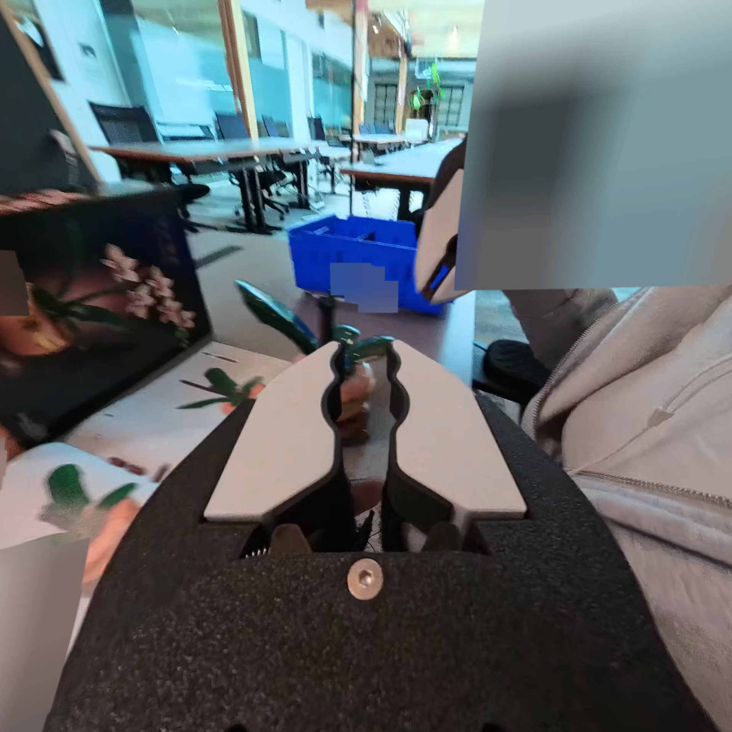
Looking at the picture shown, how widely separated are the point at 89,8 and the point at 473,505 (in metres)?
6.489

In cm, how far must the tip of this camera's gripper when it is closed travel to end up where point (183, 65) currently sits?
625.0

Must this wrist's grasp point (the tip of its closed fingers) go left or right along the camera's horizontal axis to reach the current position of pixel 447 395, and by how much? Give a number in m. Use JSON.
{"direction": "right", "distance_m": 0.025}

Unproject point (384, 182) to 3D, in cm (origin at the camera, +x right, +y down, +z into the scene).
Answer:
(10.6, -103.3, 172.5)

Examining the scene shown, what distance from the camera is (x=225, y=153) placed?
2202 millimetres

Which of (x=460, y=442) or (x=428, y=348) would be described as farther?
(x=428, y=348)

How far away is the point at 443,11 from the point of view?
15.886ft

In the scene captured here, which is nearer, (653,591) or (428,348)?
(653,591)

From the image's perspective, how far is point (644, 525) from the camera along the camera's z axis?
16.8 centimetres

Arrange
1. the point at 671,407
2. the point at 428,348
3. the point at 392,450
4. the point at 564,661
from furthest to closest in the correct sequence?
the point at 428,348
the point at 671,407
the point at 392,450
the point at 564,661

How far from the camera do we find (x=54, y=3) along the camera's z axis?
11.094 ft

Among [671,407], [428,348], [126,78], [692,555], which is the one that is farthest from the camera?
[126,78]

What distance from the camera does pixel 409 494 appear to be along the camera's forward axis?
70 millimetres

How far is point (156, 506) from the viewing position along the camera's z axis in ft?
0.215

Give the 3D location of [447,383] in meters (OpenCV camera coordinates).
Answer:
(0.026, 0.006, 0.100)

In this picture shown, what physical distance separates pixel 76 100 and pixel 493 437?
6046mm

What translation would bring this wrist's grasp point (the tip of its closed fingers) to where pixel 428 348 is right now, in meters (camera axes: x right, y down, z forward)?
(0.091, -0.017, 0.306)

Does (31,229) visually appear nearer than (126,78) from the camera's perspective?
Yes

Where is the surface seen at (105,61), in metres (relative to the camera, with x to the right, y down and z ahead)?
(-3.315, -3.872, 3.902)

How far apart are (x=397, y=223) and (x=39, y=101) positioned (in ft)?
1.687

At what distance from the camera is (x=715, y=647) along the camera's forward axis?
131 millimetres

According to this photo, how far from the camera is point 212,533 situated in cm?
6.0

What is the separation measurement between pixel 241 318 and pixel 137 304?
169mm

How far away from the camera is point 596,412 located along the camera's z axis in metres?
0.241

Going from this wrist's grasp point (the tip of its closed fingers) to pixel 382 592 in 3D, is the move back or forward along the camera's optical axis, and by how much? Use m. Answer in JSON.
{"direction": "back", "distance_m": 0.096}

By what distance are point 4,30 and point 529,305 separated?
0.589 meters

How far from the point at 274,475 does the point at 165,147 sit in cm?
316.6
